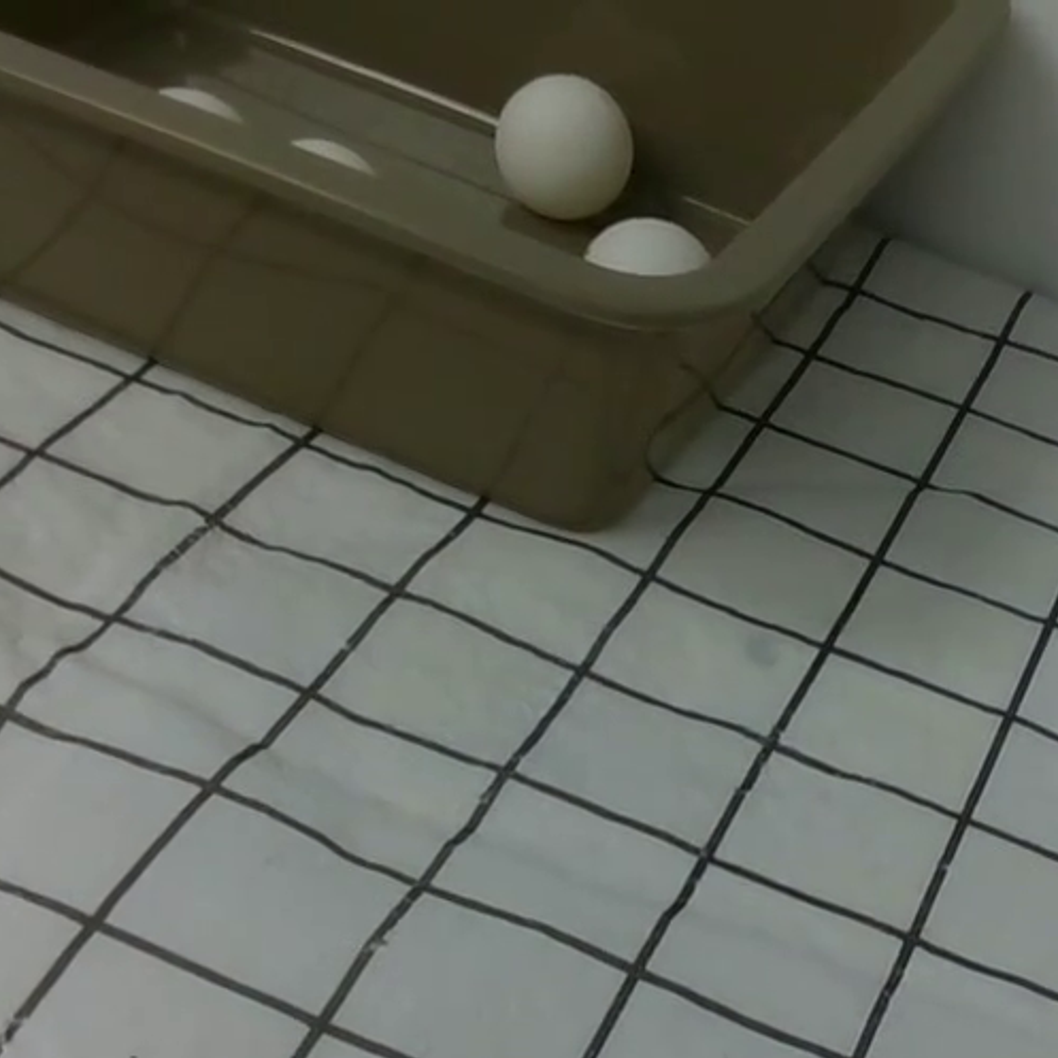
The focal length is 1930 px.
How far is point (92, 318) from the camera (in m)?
0.495
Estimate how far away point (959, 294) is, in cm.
59.9
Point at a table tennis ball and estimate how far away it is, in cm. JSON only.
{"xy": [560, 120], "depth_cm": 56.1}
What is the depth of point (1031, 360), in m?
0.581
